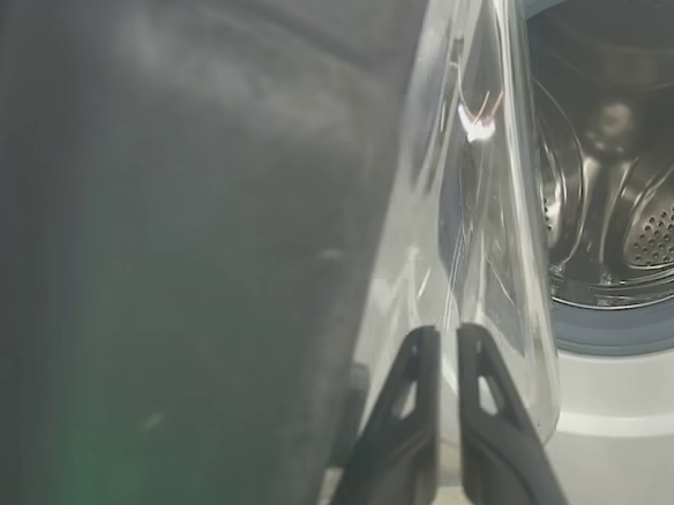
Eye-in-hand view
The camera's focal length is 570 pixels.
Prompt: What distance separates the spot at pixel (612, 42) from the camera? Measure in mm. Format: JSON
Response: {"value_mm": 412}

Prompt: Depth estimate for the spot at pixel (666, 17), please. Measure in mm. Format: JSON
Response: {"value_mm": 383}

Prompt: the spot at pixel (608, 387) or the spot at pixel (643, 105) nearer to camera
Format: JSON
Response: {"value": "spot at pixel (643, 105)"}

